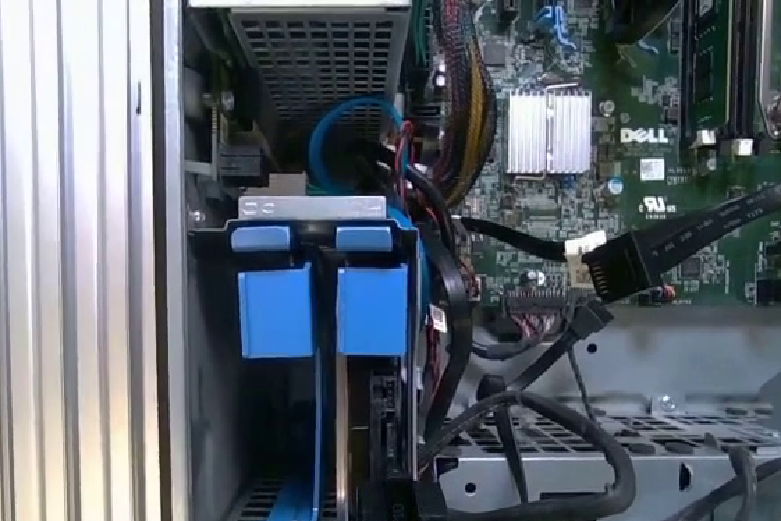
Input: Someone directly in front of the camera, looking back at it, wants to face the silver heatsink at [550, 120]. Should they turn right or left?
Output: left
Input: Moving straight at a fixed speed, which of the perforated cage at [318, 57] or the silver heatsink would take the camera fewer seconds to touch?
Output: the perforated cage
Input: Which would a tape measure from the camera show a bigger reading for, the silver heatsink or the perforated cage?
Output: the silver heatsink
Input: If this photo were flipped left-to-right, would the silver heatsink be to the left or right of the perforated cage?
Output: left
